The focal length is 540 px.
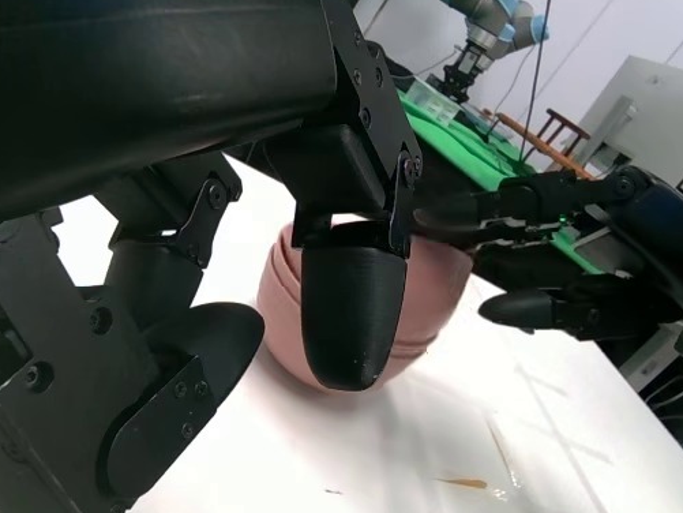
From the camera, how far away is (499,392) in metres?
0.491

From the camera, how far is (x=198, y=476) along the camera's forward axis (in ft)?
0.796

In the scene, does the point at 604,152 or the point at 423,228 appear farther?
the point at 604,152

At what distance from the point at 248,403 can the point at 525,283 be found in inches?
37.75

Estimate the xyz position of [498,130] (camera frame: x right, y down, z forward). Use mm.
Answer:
(495, -399, 1690)

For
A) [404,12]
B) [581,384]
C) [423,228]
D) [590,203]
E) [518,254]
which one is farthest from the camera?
[404,12]

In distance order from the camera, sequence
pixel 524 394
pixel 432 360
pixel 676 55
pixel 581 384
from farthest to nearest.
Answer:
pixel 676 55 > pixel 581 384 > pixel 524 394 > pixel 432 360

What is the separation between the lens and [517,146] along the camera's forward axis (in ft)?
5.674

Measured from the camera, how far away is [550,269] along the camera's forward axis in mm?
1139

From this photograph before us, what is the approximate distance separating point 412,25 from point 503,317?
6.197ft

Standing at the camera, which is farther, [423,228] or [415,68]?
[415,68]

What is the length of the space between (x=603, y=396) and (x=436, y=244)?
46.2 centimetres

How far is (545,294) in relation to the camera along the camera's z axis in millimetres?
288

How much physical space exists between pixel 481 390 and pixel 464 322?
12.2cm

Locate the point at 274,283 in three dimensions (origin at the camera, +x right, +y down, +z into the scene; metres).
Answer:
(-0.037, 0.015, 0.304)

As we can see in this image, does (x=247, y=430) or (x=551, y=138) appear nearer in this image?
(x=247, y=430)

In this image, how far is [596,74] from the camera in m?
2.220

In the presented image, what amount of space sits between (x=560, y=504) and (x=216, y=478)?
0.274 meters

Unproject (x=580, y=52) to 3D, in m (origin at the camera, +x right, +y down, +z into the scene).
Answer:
(0.980, -0.838, 2.175)

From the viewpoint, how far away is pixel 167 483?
0.758 feet

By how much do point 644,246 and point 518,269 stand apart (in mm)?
903

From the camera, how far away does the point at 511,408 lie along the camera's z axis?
476 millimetres

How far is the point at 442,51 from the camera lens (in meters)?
1.988
